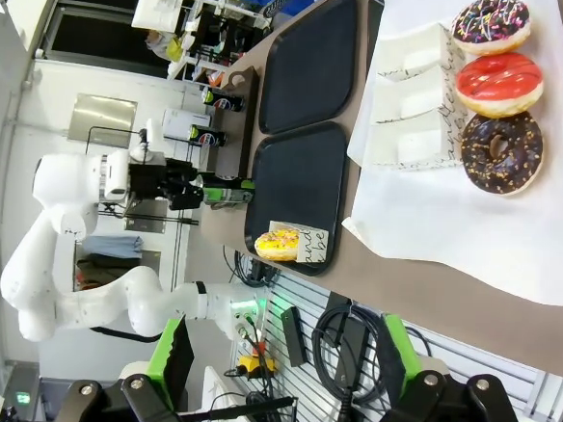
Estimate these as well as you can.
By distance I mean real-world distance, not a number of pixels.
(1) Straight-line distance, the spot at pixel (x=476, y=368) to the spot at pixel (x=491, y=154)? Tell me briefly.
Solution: Somewhere around 30.8 centimetres.
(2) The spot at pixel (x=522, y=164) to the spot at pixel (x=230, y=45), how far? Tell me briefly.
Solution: 329.4 centimetres or so.
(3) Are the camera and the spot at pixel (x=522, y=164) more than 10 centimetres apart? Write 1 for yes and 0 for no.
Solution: 1
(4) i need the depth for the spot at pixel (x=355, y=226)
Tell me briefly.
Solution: 44.2 centimetres or so.
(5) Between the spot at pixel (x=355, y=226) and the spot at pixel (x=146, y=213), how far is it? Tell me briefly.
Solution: Approximately 417.4 centimetres.
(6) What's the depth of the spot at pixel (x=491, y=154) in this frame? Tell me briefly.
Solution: 28.7 centimetres.
